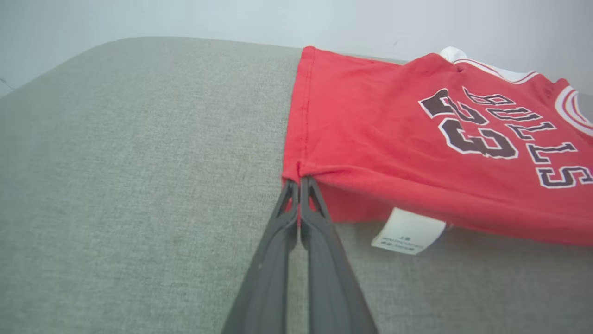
| d(the garment at x=417, y=140, the surface at x=258, y=156) | 6 in |
| the surface at x=146, y=28 to the surface at x=153, y=235 straight line | 23 in |
| the garment at x=417, y=140 camera range | 8 in |
| line length the surface at x=386, y=31 to the surface at x=496, y=259 | 22 in |
